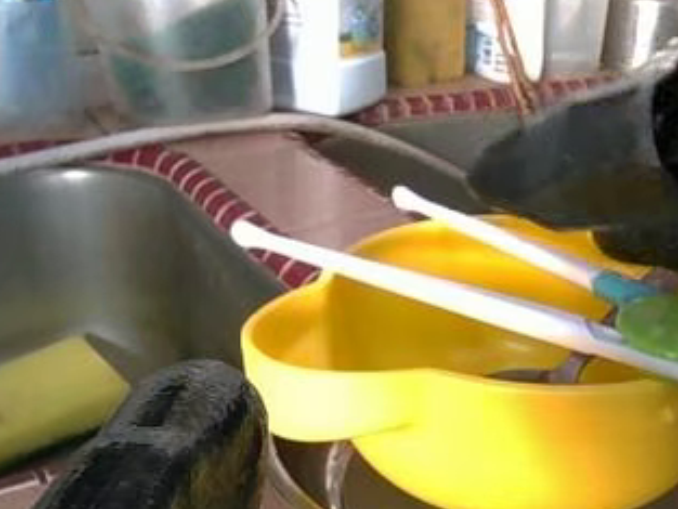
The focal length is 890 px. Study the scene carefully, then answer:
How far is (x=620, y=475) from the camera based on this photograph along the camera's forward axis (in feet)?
0.594

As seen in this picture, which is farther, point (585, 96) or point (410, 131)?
point (410, 131)

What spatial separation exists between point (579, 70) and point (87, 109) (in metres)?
0.401

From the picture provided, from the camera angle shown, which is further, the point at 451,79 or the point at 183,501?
the point at 451,79

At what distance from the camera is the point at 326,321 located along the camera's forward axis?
0.762 feet

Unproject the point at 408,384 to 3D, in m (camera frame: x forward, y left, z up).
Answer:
(0.182, -0.014, -0.027)

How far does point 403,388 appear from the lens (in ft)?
0.599

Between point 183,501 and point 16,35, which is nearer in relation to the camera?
point 183,501

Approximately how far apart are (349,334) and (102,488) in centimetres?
16.7

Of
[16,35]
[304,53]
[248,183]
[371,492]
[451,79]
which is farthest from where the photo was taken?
[451,79]

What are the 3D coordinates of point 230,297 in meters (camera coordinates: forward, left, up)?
(0.458, 0.055, -0.023)

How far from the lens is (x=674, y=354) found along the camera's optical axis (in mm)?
169

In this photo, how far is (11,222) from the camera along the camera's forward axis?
21.52 inches

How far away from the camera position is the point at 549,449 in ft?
0.583

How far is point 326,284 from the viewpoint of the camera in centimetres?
23.5

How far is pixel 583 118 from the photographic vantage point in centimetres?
16.5

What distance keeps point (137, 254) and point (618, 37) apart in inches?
18.06

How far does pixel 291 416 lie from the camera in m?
0.191

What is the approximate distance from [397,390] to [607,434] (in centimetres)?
4.5

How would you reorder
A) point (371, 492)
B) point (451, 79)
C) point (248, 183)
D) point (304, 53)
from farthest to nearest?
point (451, 79) → point (304, 53) → point (248, 183) → point (371, 492)

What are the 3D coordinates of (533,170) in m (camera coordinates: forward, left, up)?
(0.182, -0.041, 0.018)

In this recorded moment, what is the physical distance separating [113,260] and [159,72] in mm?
119
